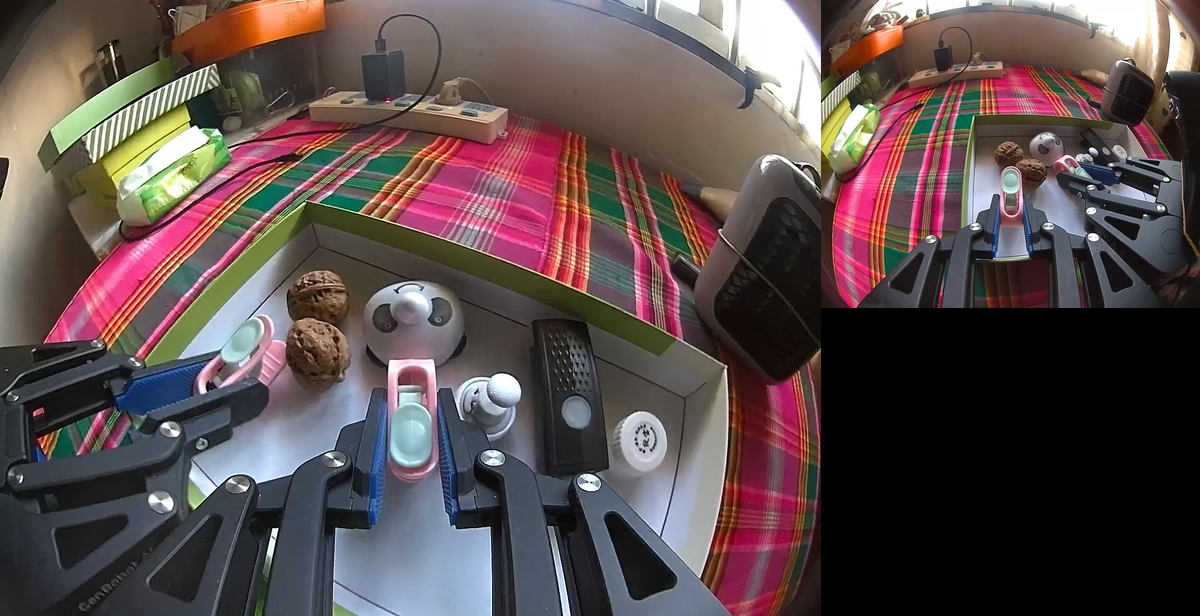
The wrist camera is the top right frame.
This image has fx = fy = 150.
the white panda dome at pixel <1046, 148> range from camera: 15.6 centimeters
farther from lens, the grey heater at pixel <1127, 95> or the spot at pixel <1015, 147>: The grey heater at pixel <1127, 95>
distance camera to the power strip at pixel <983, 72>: 29.6 centimeters
